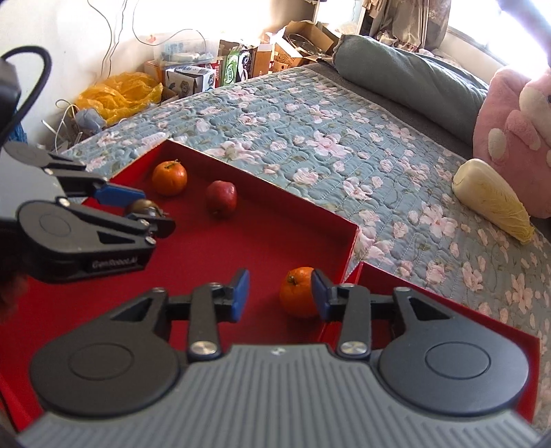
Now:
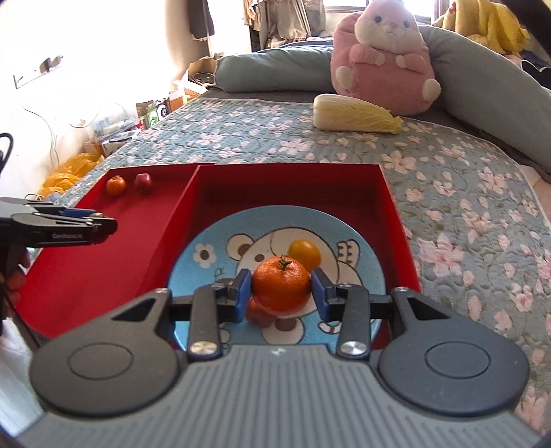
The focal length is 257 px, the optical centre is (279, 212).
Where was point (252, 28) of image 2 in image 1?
[368, 12]
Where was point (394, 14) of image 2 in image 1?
out of view
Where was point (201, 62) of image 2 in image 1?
[303, 24]
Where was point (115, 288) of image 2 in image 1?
hidden
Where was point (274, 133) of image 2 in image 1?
[412, 182]
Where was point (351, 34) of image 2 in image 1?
[513, 93]
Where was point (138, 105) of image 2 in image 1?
[221, 43]
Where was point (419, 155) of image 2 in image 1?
[535, 287]
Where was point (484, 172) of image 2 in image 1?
out of view
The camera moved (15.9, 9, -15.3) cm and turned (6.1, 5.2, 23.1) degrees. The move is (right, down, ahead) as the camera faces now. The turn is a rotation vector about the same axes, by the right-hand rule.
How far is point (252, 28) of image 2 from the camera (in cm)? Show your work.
Match in image 1: (368, 12)
Lens distortion: too large to triangulate
Depth ≈ 177.7 cm
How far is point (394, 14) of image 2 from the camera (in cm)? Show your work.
Match in image 1: out of view, so can't triangulate
Depth ≈ 45.9 cm
